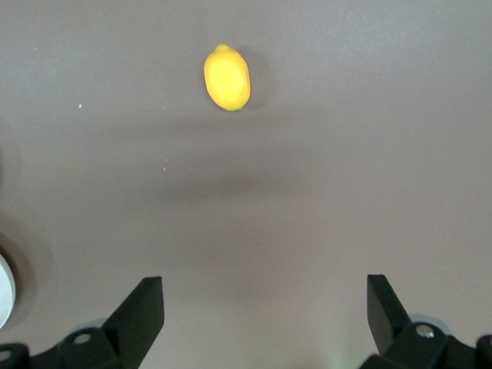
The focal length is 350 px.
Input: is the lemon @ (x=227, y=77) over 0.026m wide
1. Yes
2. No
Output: 1
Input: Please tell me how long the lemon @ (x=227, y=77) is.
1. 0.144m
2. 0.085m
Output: 2
